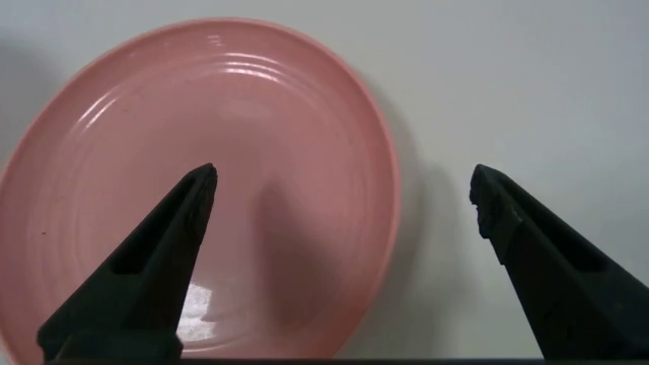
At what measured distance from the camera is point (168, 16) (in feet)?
0.624

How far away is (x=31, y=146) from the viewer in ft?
0.507

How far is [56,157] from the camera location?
16.4 centimetres

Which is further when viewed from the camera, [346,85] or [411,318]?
[346,85]

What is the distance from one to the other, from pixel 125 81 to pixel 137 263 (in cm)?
13.3

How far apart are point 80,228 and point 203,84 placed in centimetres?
9.0

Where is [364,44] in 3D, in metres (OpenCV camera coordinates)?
(0.022, -0.072, 0.169)

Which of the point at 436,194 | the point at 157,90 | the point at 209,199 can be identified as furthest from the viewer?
the point at 157,90

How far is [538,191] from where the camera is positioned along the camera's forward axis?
13.4cm

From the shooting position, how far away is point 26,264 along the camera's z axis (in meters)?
0.149

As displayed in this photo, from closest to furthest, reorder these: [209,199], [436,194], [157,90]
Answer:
[209,199], [436,194], [157,90]

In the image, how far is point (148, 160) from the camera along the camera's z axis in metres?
0.161

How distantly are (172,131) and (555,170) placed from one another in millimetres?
175

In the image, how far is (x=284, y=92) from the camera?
16.4 cm

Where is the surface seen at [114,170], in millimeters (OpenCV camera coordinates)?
(-101, -7, 161)

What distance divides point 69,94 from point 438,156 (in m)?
0.178

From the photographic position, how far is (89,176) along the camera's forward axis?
16.1cm

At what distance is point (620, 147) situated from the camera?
136 mm

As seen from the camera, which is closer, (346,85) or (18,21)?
(346,85)

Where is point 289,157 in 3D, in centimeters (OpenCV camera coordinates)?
(-1.5, -1.2, 15.2)

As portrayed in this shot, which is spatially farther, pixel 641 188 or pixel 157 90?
pixel 157 90

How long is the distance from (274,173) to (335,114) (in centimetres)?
4.1
